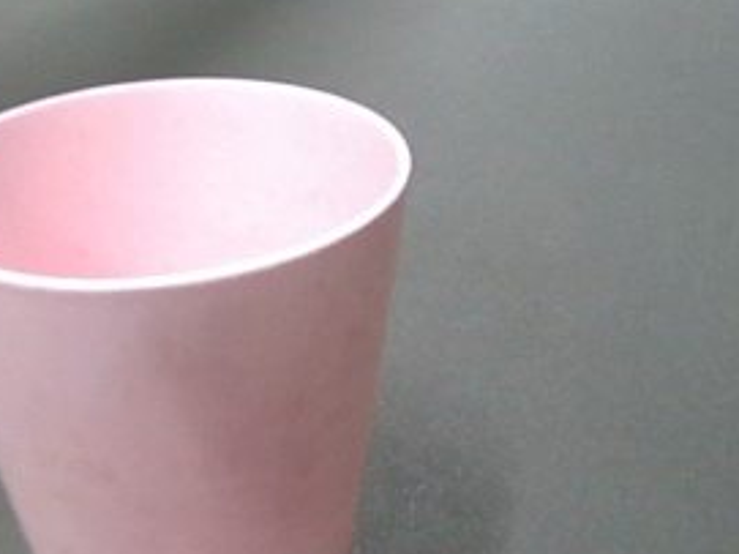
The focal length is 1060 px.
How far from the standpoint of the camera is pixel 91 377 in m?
0.13

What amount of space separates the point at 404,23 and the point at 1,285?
0.41m

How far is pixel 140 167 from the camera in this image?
0.19 m

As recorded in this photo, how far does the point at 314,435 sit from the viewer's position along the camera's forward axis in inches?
6.00

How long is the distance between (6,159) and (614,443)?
5.43 inches

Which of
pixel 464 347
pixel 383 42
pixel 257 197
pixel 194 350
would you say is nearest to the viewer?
pixel 194 350

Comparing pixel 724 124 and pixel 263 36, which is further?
pixel 263 36

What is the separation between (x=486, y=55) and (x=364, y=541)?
302 mm

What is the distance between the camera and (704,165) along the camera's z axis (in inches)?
14.20

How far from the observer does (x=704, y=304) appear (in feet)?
0.93

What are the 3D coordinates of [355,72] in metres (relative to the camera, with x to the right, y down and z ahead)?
(-0.007, -0.084, 0.449)

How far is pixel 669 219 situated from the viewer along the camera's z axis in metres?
0.33

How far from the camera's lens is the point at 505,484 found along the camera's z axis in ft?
0.71

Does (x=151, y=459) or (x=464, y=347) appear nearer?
(x=151, y=459)

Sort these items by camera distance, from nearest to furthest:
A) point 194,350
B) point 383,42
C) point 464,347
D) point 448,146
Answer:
point 194,350, point 464,347, point 448,146, point 383,42

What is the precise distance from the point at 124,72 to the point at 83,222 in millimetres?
288

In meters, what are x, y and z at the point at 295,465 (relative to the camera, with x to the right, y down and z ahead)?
(-0.011, 0.028, 0.153)

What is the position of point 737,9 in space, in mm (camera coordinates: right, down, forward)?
(167, -122, 521)

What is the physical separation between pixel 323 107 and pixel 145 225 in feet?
0.13

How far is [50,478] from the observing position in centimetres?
14.9

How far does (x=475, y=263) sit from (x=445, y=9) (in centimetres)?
26.0

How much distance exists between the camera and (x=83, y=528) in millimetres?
154

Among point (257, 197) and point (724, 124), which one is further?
point (724, 124)
